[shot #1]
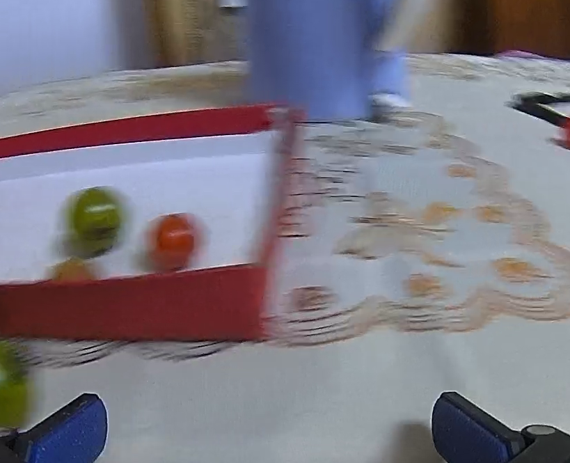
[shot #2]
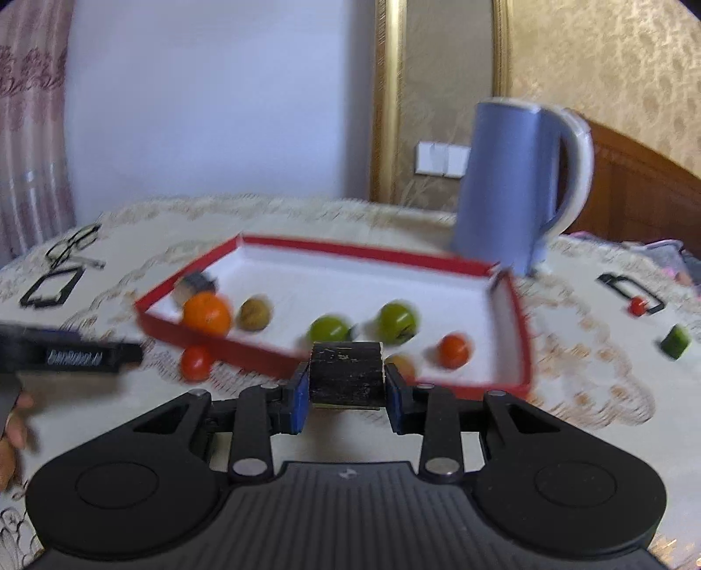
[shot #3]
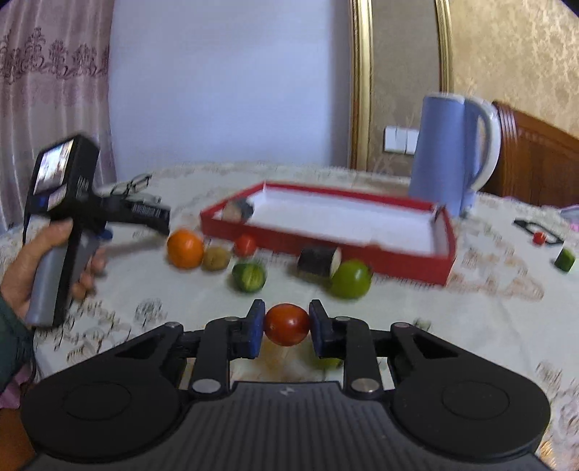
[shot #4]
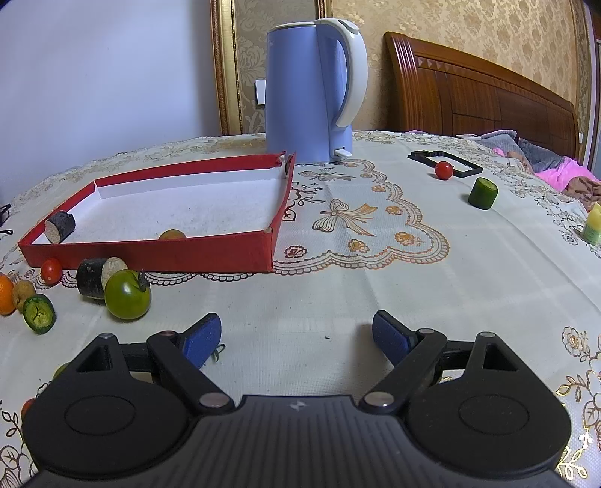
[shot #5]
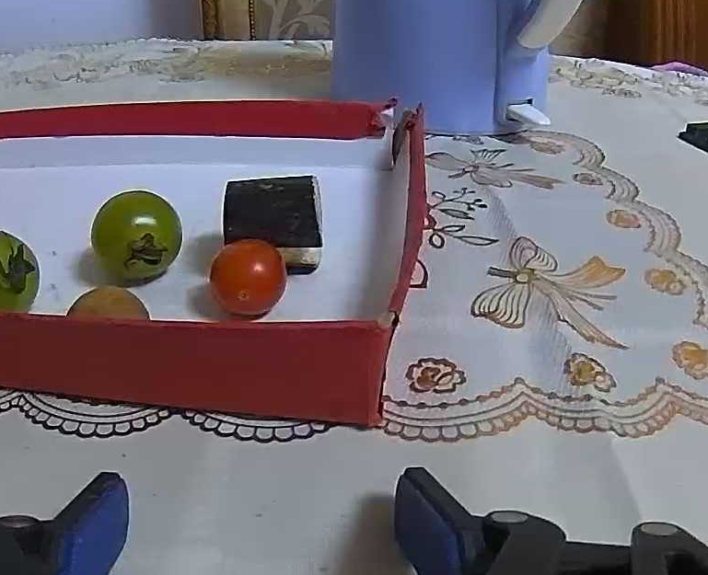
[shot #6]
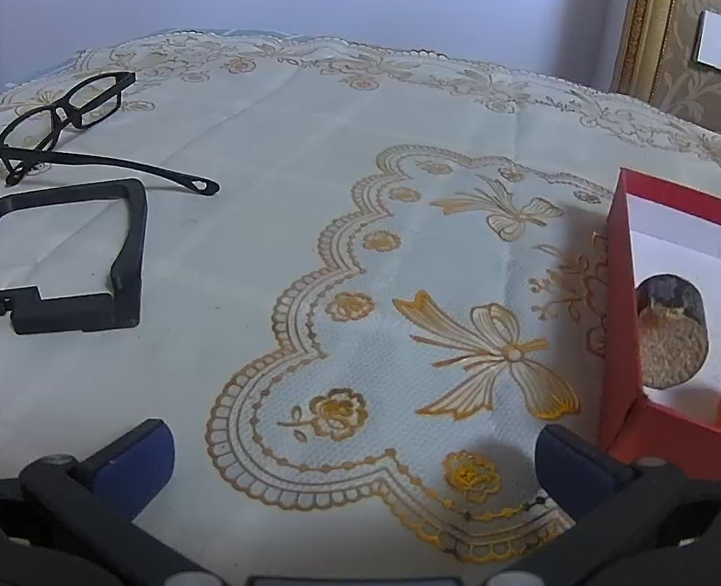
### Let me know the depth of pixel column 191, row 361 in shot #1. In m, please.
It's 0.19 m away.

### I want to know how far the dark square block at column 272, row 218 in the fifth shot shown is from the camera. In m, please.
0.24 m or so.

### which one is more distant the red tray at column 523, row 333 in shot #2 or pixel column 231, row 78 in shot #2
Pixel column 231, row 78 in shot #2 sits farther back.

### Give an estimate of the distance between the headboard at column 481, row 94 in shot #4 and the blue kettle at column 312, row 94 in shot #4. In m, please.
1.11 m

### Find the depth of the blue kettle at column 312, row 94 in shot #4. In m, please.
Looks like 0.37 m.

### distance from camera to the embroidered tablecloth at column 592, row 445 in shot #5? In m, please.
Around 0.19 m.

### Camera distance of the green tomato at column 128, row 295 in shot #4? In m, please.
Roughly 0.16 m from the viewpoint.

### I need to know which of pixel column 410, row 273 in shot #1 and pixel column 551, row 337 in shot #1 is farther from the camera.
Pixel column 410, row 273 in shot #1, I'd say.

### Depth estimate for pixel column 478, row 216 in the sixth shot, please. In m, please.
Pixel column 478, row 216 in the sixth shot sits about 0.28 m away.

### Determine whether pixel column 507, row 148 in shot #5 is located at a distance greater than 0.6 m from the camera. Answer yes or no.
no

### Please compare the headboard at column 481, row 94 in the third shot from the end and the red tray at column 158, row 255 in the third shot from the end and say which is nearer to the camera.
Pretty sure it's the red tray.

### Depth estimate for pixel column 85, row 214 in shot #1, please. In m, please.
That's 0.25 m.

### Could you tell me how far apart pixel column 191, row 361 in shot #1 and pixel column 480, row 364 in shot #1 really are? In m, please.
They're about 0.11 m apart.

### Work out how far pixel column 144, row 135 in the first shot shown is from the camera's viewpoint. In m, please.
0.36 m, roughly.

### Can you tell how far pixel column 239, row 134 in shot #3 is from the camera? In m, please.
Around 1.10 m.

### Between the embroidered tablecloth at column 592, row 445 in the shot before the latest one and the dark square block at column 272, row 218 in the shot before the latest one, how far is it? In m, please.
I get 0.13 m.

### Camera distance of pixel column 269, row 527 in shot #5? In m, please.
I'd estimate 0.16 m.

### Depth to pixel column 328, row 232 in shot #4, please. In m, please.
I'd say 0.25 m.

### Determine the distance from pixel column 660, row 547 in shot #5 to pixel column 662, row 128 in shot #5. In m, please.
~0.45 m

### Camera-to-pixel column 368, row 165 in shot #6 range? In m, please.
It's roughly 0.32 m from the lens.

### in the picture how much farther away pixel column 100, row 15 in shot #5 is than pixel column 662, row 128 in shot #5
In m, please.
That's about 0.46 m.

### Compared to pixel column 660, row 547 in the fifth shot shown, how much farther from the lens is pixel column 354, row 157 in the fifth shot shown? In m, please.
The gap is 0.26 m.

